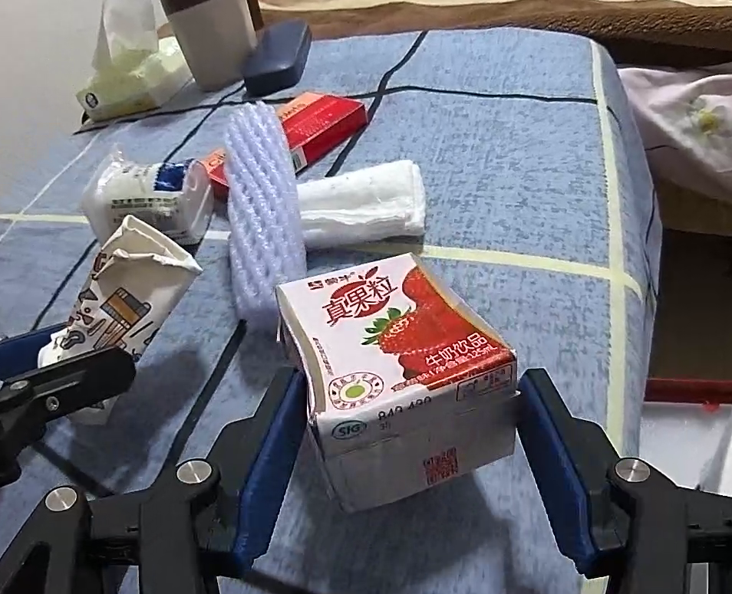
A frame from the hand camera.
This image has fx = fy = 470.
Q: The spot at (589, 256) and the spot at (22, 94): which is further from the camera? Answer in a sentence.
A: It's the spot at (22, 94).
Q: Of the spot at (443, 396) and the spot at (305, 523), which is a longer way from the camera? Answer in a sentence.
A: The spot at (305, 523) is more distant.
Q: Find the depth of the spot at (432, 585). Answer in a sentence.
A: The spot at (432, 585) sits about 0.126 meters away.
Q: does the spot at (31, 431) exceed 0.07 meters in distance from the camera
True or false?
A: true
Q: distance camera the spot at (362, 226)
Tell me briefly.
A: Maybe 0.217 meters.
